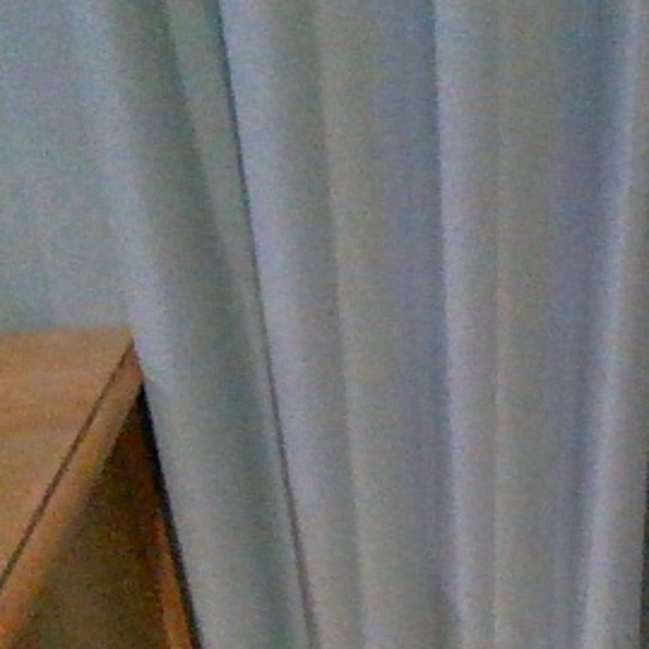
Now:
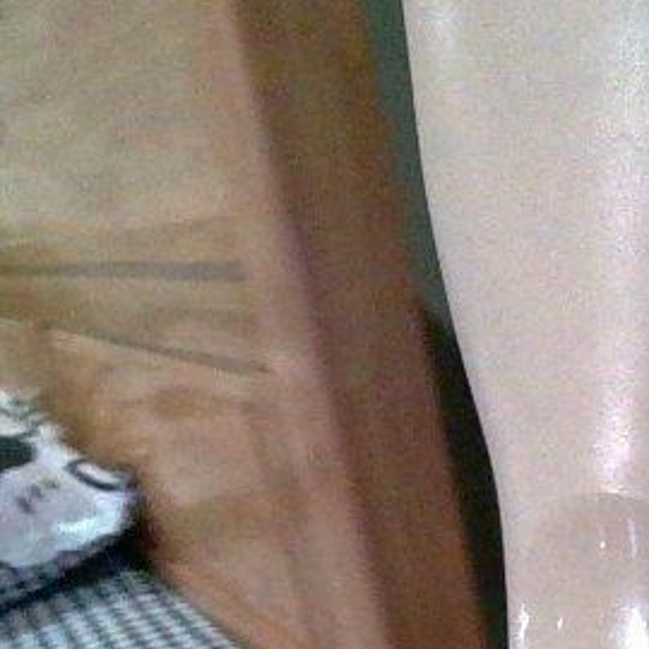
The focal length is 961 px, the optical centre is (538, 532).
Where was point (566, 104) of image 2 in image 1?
out of view
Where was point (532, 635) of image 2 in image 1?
moved
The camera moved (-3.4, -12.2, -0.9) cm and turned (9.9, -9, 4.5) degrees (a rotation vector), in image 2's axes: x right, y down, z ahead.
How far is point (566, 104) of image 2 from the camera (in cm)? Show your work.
Same point in image 1: out of view, so can't triangulate
Depth by eye: about 8.4 cm
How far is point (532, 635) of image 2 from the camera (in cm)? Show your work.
Same point in image 1: it moved, so can't triangulate
Depth by eye: about 7.8 cm
